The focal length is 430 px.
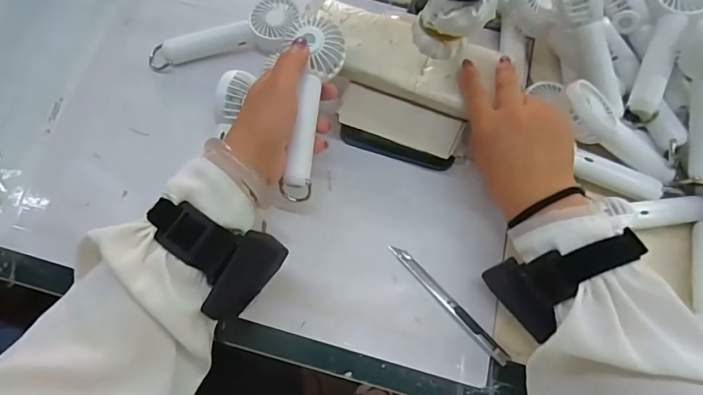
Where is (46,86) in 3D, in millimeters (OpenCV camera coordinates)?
(-313, -114, 424)

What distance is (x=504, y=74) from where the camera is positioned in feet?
1.327

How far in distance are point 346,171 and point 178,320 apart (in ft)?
0.683

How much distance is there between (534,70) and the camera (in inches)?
19.64

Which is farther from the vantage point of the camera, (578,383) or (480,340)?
(480,340)

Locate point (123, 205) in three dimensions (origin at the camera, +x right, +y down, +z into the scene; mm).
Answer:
(-216, 8, 398)

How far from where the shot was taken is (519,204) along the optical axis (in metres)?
0.351

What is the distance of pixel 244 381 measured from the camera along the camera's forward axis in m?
0.478

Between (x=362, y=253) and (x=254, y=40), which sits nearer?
(x=362, y=253)

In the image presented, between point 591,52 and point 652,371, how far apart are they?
293 mm

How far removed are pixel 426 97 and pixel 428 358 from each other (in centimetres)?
23.5

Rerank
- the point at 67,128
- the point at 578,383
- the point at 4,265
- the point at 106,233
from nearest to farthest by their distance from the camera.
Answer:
the point at 106,233, the point at 578,383, the point at 4,265, the point at 67,128

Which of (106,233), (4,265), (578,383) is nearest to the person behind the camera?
(106,233)

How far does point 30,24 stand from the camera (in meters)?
0.451

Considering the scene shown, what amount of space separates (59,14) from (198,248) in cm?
35.4

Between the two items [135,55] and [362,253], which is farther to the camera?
[135,55]

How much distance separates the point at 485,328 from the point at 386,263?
0.340 feet

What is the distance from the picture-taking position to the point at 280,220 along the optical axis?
1.341 ft

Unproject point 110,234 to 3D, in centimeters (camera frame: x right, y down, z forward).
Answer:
(-16.2, 2.5, 28.3)

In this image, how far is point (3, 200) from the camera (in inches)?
15.18

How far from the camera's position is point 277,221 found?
408mm

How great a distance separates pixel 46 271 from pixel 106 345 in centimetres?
15.5

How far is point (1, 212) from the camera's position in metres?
0.381
